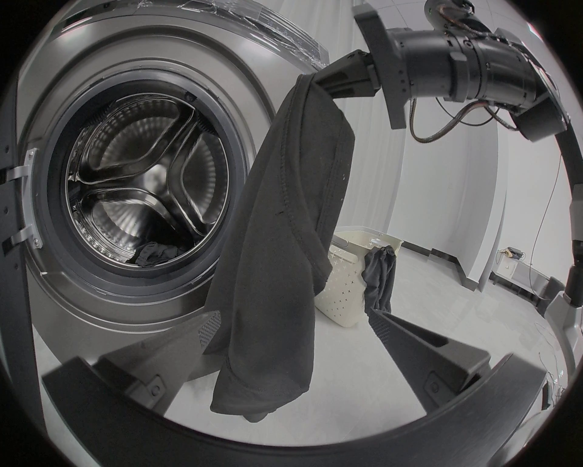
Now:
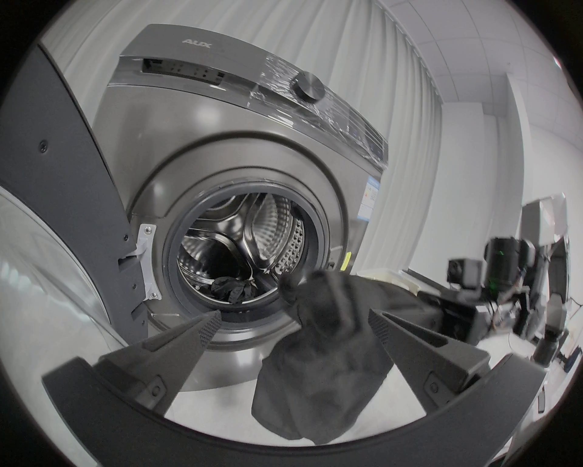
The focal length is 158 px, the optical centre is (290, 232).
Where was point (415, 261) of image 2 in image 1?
[393, 226]
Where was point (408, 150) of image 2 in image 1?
[372, 106]
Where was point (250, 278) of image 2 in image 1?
[193, 248]
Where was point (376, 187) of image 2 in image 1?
hidden
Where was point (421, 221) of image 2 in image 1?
[395, 184]
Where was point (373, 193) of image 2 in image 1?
hidden
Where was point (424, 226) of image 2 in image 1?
[399, 190]
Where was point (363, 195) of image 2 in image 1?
hidden
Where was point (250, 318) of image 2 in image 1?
[158, 283]
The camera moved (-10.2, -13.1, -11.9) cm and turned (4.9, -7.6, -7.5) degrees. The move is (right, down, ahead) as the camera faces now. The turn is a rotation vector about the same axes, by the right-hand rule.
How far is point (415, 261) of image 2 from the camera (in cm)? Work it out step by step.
Match in image 1: (393, 226)
Lens distortion: too large to triangulate
Depth ≈ 201.6 cm
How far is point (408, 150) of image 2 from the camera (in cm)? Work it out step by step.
Match in image 1: (372, 106)
Lens distortion: too large to triangulate
Depth ≈ 114.0 cm
